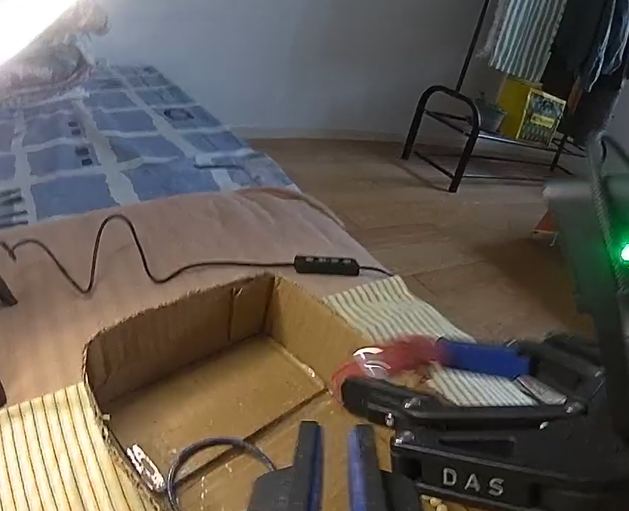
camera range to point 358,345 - 0.31 meters
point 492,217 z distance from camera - 1.66 meters
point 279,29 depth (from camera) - 1.60 meters
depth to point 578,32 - 1.70 meters
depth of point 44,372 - 0.30 meters
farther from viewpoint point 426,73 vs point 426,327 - point 426,73
